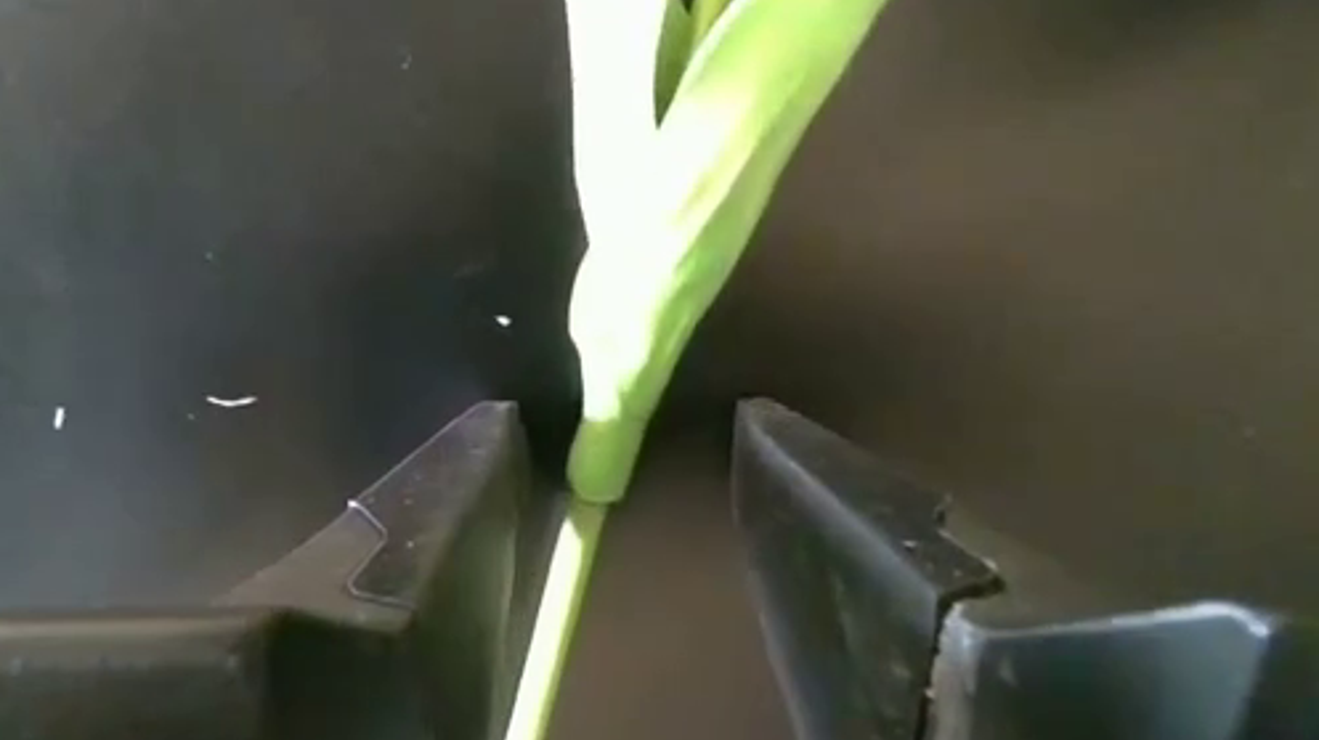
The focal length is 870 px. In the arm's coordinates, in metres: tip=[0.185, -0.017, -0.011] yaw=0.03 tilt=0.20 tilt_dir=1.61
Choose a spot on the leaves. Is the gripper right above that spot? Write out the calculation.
Leaves: pixel (712, 102)
Spot straight below the gripper: (637, 432)
Gap right in the picture ≈ 0.006 m
Gap up in the picture ≈ 0.040 m
Picture right, in the arm's axes = (cos(yaw), sin(yaw)) = (cos(0.03), sin(0.03)) = (1.000, 0.030)
Picture up, in the arm's axes = (-sin(yaw), cos(yaw)) = (-0.030, 1.000)
Move = gap right × picture right + gap up × picture up = 0.006 × (1.000, 0.030) + 0.040 × (-0.030, 1.000) = (0.005, 0.040) m
New position = tip + move = (0.185, -0.017) + (0.005, 0.040) = (0.190, 0.023) m
Length of the move = √(0.005² + 0.040²) = 0.040 m
Lined up (within 0.02 m)? 0.040 ≥ 0.02, so no
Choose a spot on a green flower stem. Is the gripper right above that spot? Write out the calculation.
Green flower stem: pixel (566, 579)
Spot straight below the gripper: (637, 432)
Gap right in the picture ≈ -0.009 m
Gap up in the picture ≈ -0.020 m
Picture right, in the arm's axes = (cos(yaw), sin(yaw)) = (cos(0.03), sin(0.03)) = (1.000, 0.030)
Picture up, in the arm's axes = (-sin(yaw), cos(yaw)) = (-0.030, 1.000)
Move = gap right × picture right + gap up × picture up = -0.009 × (1.000, 0.030) + (-0.020) × (-0.030, 1.000) = (-0.008, -0.020) m
New position = tip + move = (0.185, -0.017) + (-0.008, -0.020) = (0.177, -0.037) m
Length of the move = √((-0.008)² + (-0.020)²) = 0.022 m
Lined up (within 0.02 m)? 0.022 ≥ 0.02, so no
